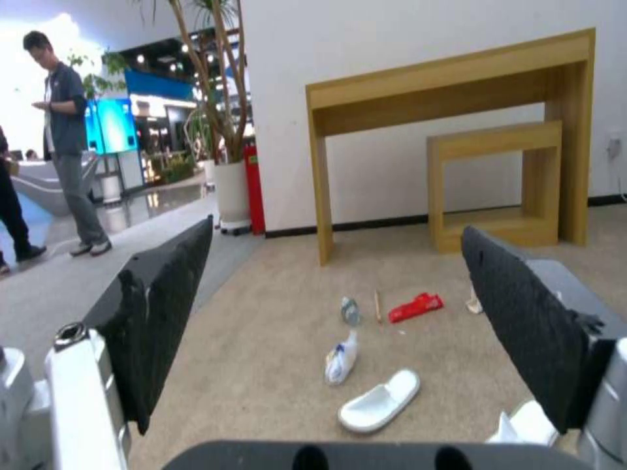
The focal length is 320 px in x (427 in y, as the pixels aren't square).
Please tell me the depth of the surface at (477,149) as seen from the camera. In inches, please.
60.7 inches.
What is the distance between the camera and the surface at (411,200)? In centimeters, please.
221.4 centimeters.
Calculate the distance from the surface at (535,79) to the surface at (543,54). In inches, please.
11.2 inches.
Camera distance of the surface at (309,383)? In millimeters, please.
935 millimeters.
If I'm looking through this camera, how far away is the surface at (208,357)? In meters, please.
1.133 meters.
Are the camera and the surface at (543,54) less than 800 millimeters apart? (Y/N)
N.
